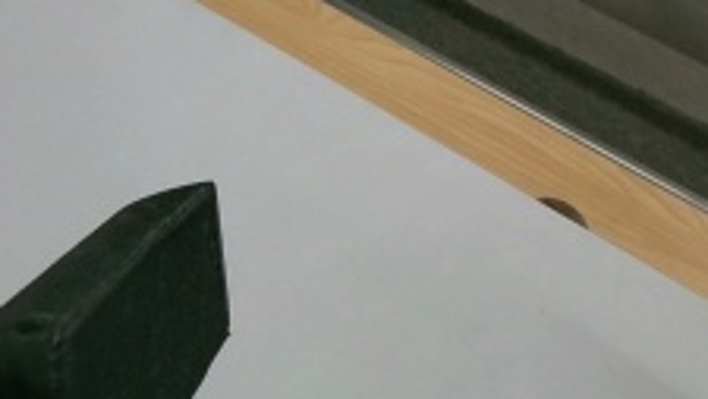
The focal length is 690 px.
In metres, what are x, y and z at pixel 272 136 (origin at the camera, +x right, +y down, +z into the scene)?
(-0.052, -0.041, 0.458)

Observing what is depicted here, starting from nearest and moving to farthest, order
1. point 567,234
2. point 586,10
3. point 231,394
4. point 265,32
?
point 231,394
point 567,234
point 265,32
point 586,10

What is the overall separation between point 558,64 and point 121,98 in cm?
119.6

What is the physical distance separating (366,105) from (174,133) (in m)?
0.127

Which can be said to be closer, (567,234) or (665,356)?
(665,356)

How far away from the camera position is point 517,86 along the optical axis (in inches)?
55.74

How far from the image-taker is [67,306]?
0.069 metres

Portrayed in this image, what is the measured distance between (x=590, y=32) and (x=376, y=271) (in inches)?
51.97

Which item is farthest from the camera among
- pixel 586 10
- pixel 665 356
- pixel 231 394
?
pixel 586 10

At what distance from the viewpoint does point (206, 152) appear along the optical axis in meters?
0.445

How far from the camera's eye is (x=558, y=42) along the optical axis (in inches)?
59.01

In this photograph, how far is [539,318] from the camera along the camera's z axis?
39.5cm

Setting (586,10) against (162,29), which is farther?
(586,10)

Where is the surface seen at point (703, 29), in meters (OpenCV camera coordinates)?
(0.872, -0.426, 1.589)

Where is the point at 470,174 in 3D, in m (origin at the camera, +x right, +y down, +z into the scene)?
(0.079, -0.017, 0.454)

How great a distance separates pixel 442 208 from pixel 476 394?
12.1cm

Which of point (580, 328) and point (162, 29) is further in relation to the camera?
point (162, 29)

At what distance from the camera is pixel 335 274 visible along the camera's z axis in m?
0.401

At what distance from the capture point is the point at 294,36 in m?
0.545

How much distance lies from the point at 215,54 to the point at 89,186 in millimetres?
132

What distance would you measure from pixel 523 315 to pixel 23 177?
300 mm

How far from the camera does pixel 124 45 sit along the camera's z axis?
493 millimetres

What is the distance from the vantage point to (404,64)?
53.9 centimetres
